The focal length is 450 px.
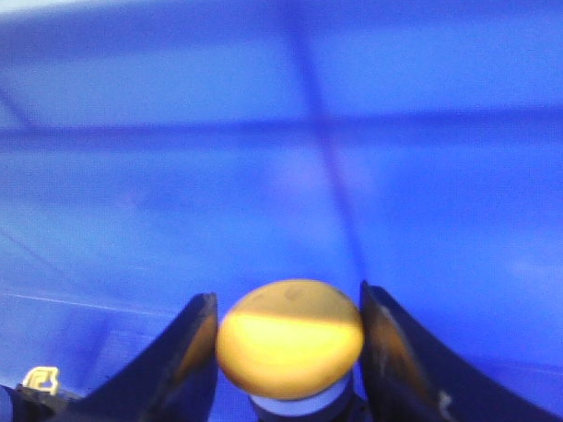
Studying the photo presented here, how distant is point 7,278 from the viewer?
24.4 centimetres

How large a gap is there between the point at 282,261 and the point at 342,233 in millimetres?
31

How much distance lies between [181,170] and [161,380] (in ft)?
0.183

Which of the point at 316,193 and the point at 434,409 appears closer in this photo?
the point at 434,409

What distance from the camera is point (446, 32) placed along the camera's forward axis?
0.068 metres

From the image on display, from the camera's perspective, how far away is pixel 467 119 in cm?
8.1

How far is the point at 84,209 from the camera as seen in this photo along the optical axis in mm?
149

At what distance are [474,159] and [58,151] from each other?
10.2cm

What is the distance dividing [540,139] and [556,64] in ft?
0.055

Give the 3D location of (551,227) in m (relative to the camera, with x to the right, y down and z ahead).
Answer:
(0.060, 0.004, 0.103)

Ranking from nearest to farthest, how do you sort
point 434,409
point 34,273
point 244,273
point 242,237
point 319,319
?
point 434,409 < point 319,319 < point 242,237 < point 244,273 < point 34,273

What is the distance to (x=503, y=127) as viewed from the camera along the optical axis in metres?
0.081

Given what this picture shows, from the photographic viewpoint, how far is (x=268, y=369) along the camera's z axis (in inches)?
3.75

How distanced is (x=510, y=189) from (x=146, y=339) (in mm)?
177

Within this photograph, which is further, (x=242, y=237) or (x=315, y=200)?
(x=242, y=237)

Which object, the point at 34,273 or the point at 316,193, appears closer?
the point at 316,193

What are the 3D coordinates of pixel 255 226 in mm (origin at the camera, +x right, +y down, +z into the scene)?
(-8, 4, 132)

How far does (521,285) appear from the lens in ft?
0.419

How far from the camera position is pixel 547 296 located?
130mm

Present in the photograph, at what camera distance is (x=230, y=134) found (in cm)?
9.9

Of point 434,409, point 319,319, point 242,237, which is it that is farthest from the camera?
point 242,237

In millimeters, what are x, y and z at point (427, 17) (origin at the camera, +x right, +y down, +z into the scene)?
(21, -28, 66)

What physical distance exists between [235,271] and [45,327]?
12.9cm
